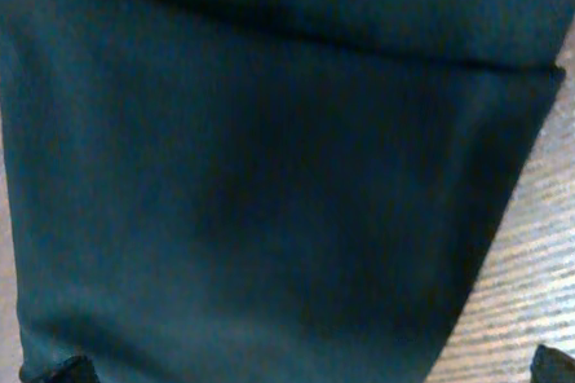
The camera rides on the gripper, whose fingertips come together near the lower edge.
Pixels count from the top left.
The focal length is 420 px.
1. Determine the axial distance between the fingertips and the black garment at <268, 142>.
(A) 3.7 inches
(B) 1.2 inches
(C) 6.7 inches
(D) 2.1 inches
D
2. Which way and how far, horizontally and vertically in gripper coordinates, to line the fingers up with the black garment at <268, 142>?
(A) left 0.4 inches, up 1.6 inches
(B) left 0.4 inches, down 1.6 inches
A
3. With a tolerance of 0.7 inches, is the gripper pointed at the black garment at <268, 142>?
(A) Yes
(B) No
B
